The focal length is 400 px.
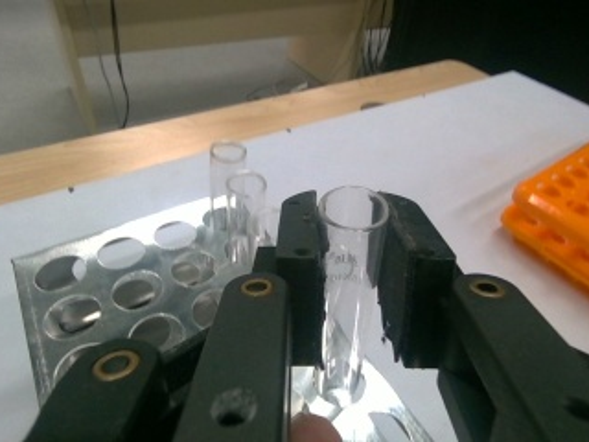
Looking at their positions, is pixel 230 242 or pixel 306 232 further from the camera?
pixel 230 242

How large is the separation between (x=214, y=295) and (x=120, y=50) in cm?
145.7

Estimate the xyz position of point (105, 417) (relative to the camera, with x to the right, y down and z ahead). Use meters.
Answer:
(-0.024, 0.025, 0.051)

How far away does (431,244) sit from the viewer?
0.275 feet

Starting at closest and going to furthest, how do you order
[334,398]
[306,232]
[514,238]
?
[306,232]
[334,398]
[514,238]

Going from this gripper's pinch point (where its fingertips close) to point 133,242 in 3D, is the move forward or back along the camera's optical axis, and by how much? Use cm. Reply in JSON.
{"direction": "forward", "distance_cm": 6.5}

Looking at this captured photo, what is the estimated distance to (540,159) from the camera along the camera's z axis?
1.315 ft

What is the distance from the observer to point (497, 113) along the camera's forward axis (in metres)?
0.470

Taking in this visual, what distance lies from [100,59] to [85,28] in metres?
0.119

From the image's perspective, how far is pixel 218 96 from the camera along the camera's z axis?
1.885 meters

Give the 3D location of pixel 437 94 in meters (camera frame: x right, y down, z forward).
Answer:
(0.179, -0.158, 0.494)

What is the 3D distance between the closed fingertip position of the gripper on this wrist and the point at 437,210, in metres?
0.240

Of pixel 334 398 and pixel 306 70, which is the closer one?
pixel 334 398

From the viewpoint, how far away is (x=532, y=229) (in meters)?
0.287

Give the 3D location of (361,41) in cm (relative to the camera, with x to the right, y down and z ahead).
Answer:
(30.2, -80.6, 178.1)

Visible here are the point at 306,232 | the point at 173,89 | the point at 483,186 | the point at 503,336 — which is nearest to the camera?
the point at 503,336

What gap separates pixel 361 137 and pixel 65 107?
175.6 centimetres

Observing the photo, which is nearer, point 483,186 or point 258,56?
point 483,186

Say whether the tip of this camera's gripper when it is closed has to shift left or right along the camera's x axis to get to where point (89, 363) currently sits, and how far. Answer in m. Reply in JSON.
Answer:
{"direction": "left", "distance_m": 0.044}

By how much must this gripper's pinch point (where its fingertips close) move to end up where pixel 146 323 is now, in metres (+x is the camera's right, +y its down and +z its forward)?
(-0.067, 0.036, 0.037)

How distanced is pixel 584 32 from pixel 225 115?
101.7 cm

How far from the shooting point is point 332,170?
1.171ft

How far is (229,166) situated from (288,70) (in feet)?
7.100

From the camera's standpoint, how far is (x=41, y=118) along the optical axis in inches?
65.55

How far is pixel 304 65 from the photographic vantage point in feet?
7.053

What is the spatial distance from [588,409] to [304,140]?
356 mm

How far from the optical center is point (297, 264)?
0.272 feet
